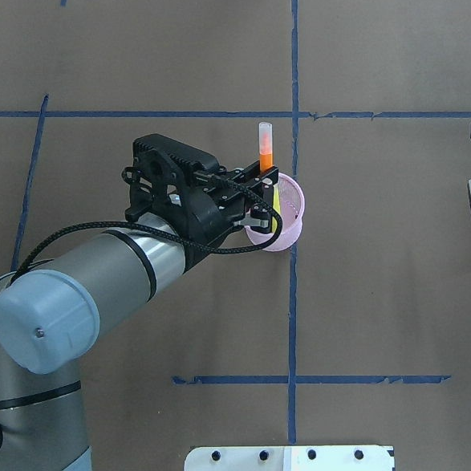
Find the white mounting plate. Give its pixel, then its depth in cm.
(200, 457), 71.1 cm
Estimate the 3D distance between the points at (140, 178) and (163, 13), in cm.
54.8
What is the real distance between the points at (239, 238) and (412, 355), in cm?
29.3
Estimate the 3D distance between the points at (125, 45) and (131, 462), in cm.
63.4
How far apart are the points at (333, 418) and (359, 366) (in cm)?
7.5
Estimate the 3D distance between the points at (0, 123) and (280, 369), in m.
0.581
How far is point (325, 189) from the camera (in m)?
0.855
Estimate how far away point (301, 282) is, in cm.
80.1
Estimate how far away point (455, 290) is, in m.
0.800
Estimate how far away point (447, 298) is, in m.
0.795
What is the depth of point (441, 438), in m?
0.733
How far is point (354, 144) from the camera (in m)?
0.888
